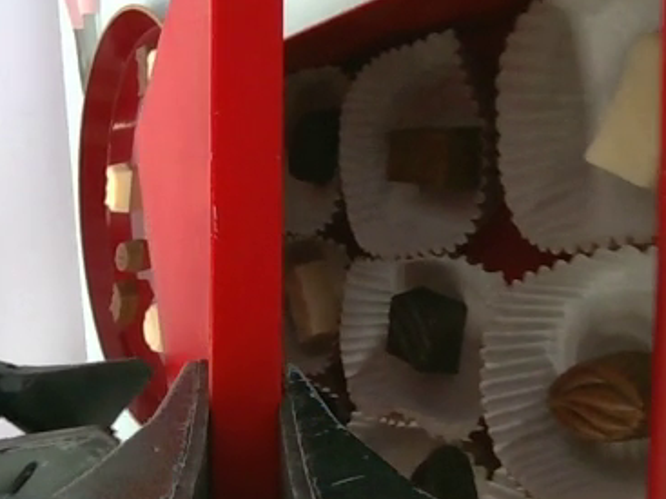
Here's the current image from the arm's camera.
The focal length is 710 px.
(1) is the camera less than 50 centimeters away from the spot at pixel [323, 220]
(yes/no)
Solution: Yes
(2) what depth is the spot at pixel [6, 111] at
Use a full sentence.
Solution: The spot at pixel [6, 111] has a depth from the camera of 75.7 centimeters.
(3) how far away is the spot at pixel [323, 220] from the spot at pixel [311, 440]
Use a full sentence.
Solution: The spot at pixel [323, 220] lies at a distance from the spot at pixel [311, 440] of about 19.8 centimeters.
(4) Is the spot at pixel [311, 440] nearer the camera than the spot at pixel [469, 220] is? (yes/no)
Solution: Yes
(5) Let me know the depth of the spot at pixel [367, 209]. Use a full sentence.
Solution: In this image, the depth of the spot at pixel [367, 209] is roughly 27.7 centimeters.
